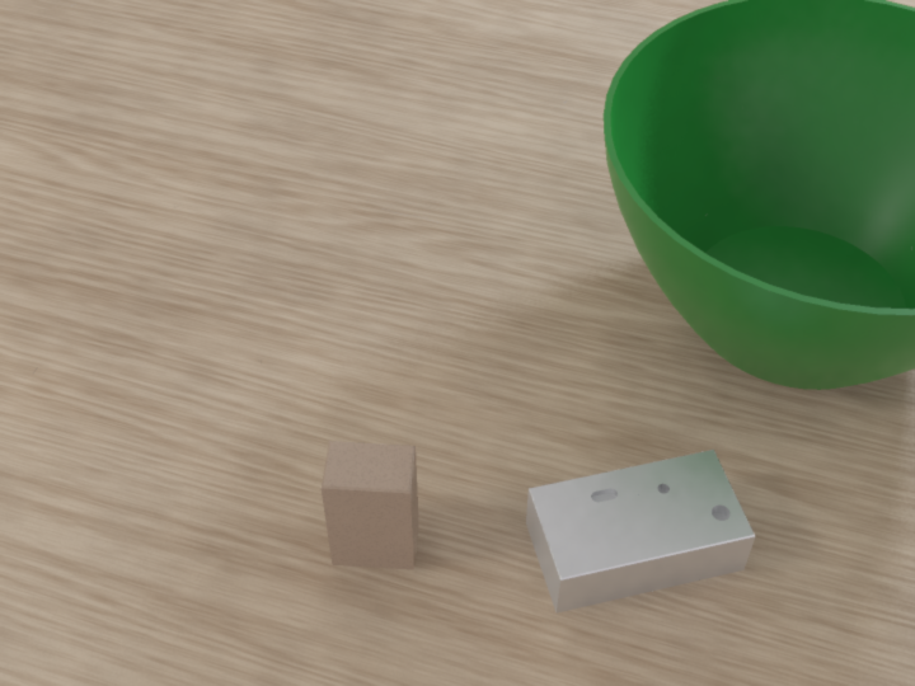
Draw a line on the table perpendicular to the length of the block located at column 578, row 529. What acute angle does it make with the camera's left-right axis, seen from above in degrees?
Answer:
76
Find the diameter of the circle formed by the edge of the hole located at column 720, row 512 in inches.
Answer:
0.3
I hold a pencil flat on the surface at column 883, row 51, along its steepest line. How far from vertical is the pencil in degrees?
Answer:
17
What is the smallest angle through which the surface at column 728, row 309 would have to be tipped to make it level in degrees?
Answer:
72
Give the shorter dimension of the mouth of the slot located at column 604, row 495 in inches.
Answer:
0.2
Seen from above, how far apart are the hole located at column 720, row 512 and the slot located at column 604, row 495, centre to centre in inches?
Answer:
1.8
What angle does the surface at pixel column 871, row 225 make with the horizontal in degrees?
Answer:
56
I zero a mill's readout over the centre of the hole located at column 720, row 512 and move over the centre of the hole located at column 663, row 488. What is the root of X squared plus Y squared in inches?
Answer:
0.9
